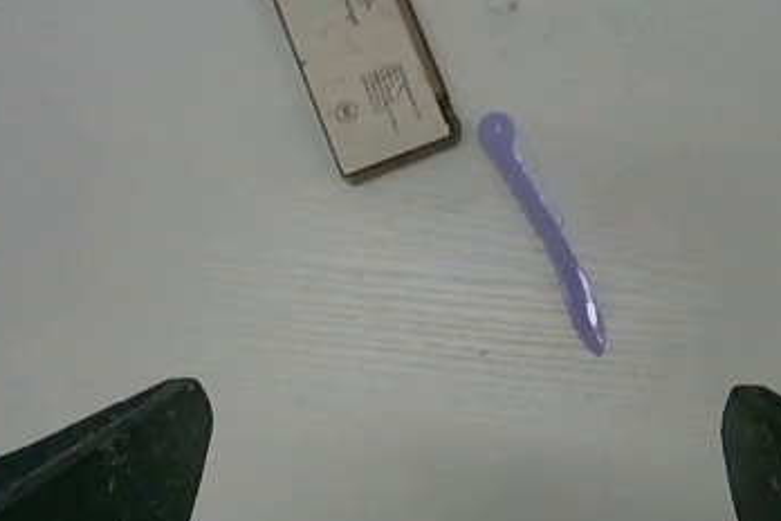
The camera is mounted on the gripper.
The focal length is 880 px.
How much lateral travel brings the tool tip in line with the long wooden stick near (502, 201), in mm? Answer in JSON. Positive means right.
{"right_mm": null}
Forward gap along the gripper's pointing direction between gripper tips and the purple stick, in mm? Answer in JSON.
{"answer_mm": 164}
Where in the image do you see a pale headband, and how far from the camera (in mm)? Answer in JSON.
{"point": null, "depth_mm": null}
